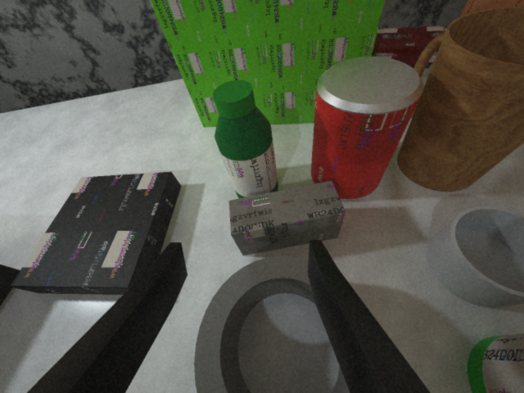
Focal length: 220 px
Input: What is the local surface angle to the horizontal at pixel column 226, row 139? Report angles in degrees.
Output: 63
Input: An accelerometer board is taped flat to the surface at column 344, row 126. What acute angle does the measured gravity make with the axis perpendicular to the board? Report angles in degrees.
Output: 90
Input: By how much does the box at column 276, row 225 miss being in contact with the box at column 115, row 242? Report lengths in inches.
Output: 3.2
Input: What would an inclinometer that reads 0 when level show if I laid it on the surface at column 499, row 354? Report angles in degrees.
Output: 90
